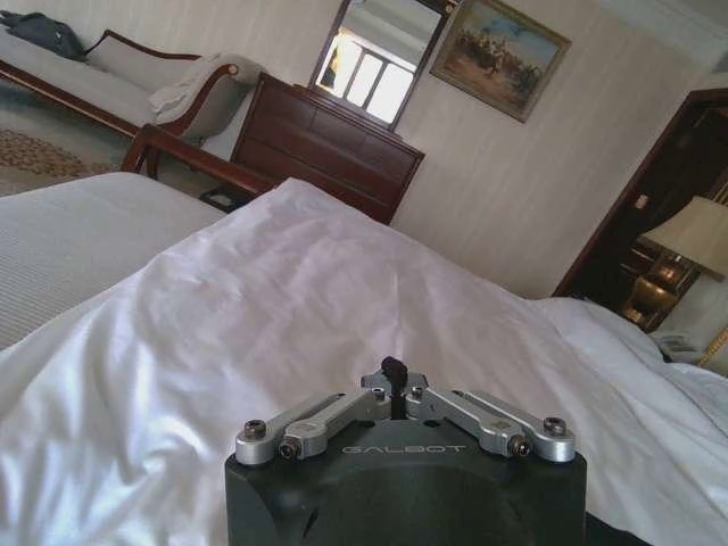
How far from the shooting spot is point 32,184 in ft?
6.549

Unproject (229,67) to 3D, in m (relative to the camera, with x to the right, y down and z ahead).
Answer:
(-0.771, -1.190, 2.521)

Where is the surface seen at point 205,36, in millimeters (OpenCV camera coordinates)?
(-1120, -1686, 3113)

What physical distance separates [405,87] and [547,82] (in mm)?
1015

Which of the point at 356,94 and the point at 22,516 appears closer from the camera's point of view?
the point at 22,516

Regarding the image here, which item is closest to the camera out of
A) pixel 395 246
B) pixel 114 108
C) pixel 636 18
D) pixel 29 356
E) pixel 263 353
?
pixel 29 356

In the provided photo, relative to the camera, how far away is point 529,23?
3.056m

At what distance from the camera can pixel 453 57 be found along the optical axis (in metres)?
3.130

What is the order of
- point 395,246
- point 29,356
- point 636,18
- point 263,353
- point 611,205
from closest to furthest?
point 29,356 < point 263,353 < point 395,246 < point 636,18 < point 611,205

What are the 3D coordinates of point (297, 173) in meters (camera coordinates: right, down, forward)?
(-0.454, -0.698, 2.982)

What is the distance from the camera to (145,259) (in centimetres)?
98.9

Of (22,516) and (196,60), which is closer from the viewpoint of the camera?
(22,516)

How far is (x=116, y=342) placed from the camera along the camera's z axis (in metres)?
0.463

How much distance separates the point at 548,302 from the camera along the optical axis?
66.29 inches

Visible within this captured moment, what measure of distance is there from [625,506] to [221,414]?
600 mm

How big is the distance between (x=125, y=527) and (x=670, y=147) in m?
3.896

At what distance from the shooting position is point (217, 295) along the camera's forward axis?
2.100 feet

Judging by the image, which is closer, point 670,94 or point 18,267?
point 18,267

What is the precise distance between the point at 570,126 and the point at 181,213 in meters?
2.988

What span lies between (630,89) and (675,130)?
42.7cm

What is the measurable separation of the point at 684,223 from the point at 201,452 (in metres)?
2.516

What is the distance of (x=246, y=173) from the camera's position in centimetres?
153.6

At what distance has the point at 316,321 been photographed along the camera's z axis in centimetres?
71.5
